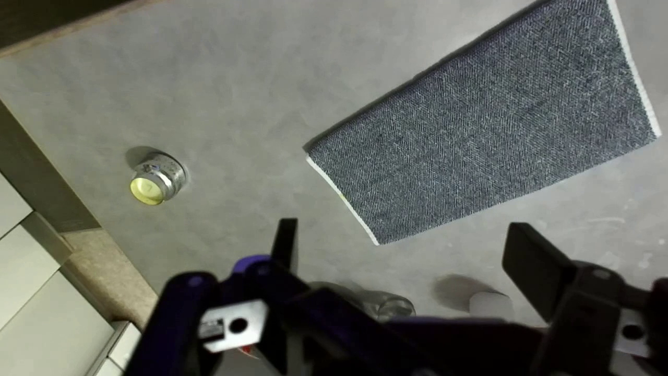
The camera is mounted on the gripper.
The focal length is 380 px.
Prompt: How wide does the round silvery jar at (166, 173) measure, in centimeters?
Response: Probably around 9.4 centimeters.

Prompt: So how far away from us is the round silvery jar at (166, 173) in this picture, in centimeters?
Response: That's 62.3 centimeters.

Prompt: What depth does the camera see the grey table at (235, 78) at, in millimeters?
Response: Estimated at 558 millimeters.

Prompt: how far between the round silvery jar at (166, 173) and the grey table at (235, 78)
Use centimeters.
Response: Best guess: 19.7 centimeters.

